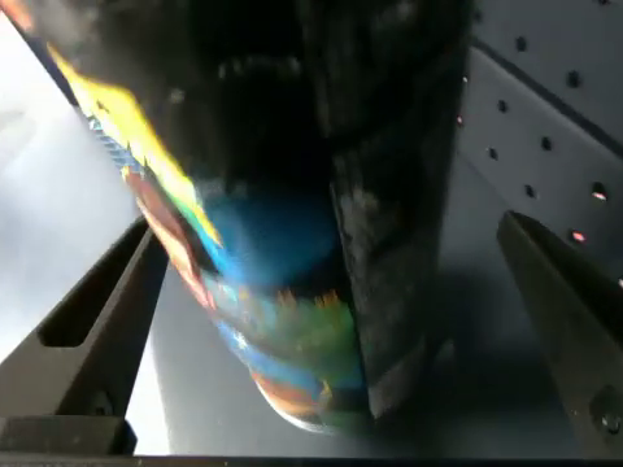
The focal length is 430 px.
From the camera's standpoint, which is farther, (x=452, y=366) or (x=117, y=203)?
(x=117, y=203)

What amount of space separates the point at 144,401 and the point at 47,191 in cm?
16.0

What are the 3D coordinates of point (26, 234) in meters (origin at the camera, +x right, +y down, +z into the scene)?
(-0.159, 0.000, 0.235)

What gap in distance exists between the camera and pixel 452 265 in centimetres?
16.9

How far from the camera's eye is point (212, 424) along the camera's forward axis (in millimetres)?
153

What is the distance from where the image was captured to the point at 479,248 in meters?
0.170

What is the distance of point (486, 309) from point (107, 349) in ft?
0.425

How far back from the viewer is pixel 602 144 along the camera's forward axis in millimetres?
107

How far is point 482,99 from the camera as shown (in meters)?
0.155

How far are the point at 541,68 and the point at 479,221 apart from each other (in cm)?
7.0

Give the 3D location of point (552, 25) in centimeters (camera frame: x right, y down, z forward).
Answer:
(6.3, -5.5, 11.0)

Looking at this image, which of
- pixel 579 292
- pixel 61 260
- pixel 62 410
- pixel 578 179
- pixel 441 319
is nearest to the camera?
pixel 62 410

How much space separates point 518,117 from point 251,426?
13.9cm

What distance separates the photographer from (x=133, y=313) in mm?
94

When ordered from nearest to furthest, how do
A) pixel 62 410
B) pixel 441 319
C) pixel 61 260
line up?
pixel 62 410
pixel 441 319
pixel 61 260

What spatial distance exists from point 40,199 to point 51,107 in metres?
0.106

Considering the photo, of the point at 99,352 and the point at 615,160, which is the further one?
the point at 615,160

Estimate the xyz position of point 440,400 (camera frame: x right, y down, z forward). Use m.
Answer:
(0.044, 0.057, 0.144)

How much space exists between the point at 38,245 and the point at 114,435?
0.204m

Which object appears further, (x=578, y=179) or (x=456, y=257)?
(x=456, y=257)

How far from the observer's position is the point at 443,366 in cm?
15.0

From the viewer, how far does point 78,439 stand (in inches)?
2.37

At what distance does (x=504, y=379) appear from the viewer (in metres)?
0.144
